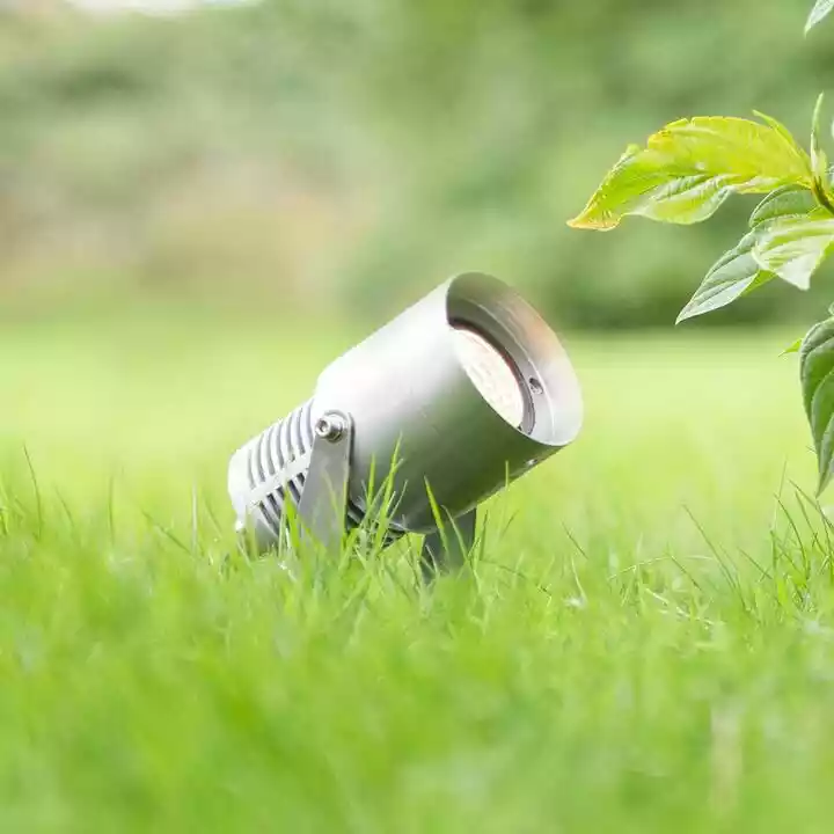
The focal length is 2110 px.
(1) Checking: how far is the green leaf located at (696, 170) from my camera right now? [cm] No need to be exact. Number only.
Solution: 76
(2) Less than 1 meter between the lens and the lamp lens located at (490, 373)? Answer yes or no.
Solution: yes
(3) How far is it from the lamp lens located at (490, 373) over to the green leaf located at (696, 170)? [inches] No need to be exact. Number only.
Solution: 5
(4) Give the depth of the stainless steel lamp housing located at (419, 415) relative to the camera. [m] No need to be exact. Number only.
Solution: 0.82
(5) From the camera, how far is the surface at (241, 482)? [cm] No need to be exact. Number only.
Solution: 89
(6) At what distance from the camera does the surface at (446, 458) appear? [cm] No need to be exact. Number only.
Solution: 82
